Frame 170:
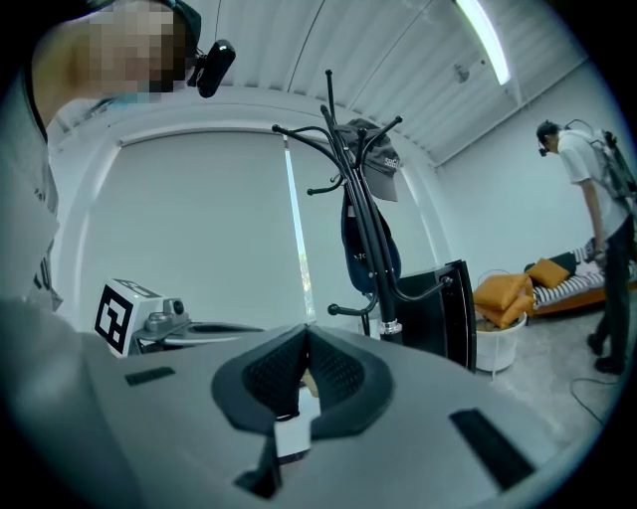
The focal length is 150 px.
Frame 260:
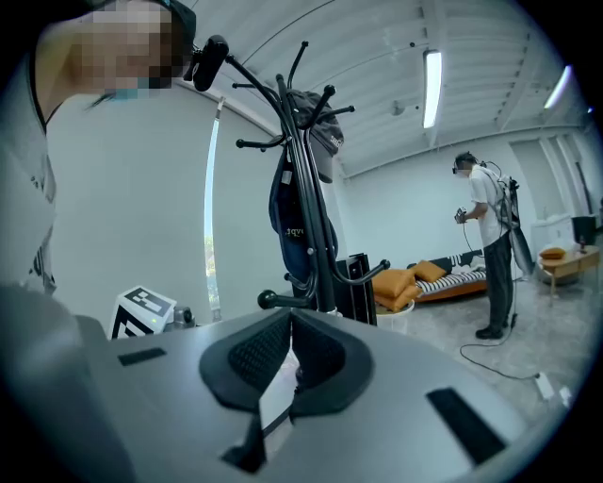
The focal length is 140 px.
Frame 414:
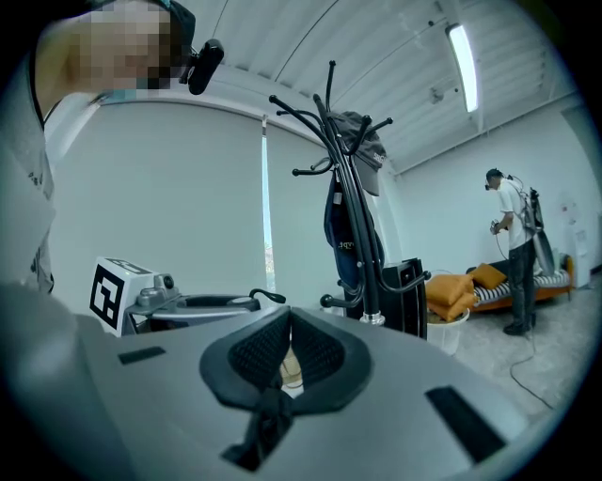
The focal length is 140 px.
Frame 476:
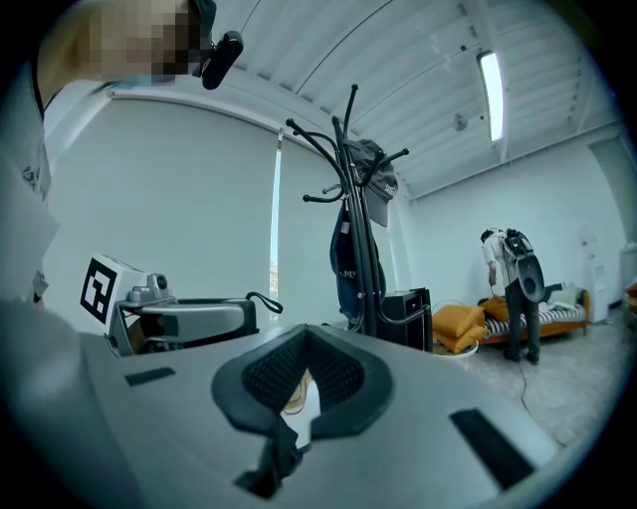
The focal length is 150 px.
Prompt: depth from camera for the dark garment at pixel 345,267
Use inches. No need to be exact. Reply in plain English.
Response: The distance from the camera to the dark garment at pixel 345,267 is 14 in.

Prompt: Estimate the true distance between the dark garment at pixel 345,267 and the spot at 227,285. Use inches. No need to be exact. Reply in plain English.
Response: In the real scene, the dark garment at pixel 345,267 and the spot at 227,285 are separated by 27 in, point to point.

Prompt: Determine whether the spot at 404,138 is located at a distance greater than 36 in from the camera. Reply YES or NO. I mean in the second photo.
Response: YES.

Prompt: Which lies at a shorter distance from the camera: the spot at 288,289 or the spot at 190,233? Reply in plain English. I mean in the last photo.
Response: Of the two, the spot at 288,289 and the spot at 190,233, the one nearest the camera is the spot at 190,233.

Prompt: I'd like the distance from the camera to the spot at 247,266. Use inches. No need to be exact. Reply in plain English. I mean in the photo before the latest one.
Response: In camera coordinates, the spot at 247,266 has a depth of 32 in.

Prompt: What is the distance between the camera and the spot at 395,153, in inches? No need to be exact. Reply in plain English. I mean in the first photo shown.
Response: The estimated depth of the spot at 395,153 from the camera is 14 in.

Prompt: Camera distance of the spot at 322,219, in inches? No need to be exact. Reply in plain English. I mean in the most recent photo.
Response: Measured from the camera, the spot at 322,219 is 49 in away.

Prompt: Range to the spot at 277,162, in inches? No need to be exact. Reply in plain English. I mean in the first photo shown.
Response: The image puts the spot at 277,162 at a depth of 44 in.

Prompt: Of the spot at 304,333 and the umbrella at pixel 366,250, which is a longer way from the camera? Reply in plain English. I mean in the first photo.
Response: From the camera's viewpoint, the farther of the spot at 304,333 and the umbrella at pixel 366,250 is the umbrella at pixel 366,250.

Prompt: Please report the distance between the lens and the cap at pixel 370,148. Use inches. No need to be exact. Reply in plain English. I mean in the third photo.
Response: Looking through the camera, the cap at pixel 370,148 is about 13 in away.

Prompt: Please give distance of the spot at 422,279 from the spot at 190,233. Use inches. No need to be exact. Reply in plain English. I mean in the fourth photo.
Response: Straight-line distance, the spot at 422,279 to the spot at 190,233: 103 in.

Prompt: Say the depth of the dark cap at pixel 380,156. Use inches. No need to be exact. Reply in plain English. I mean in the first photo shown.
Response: The scene depth at the dark cap at pixel 380,156 is 14 in.

